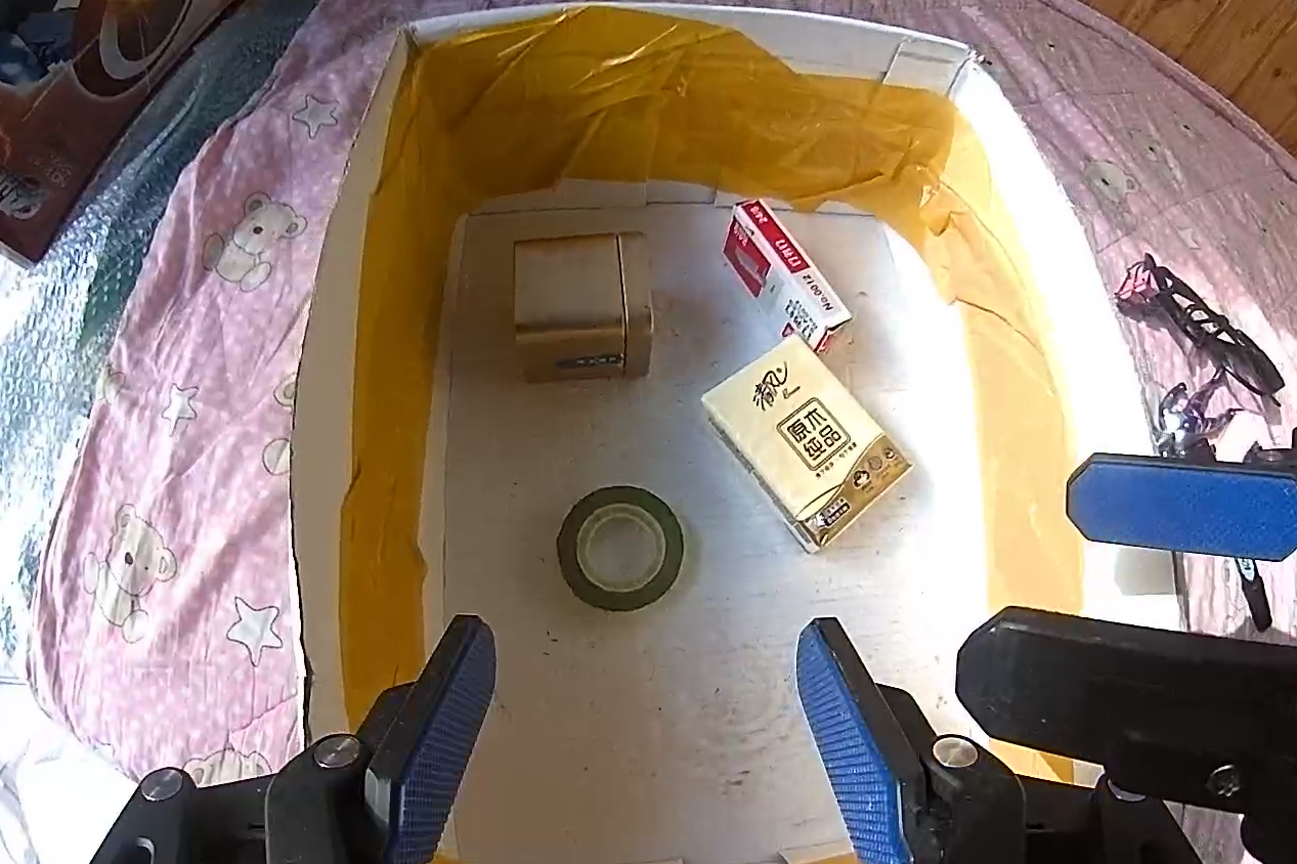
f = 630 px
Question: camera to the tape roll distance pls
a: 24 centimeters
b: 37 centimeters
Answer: a

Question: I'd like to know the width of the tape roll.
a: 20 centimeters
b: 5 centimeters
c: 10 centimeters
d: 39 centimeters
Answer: b

